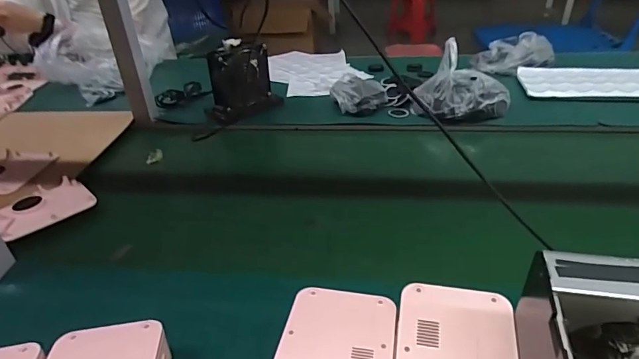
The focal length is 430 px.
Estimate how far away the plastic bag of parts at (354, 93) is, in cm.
91.0
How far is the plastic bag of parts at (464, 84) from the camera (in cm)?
85.2
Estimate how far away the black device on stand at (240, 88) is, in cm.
88.3
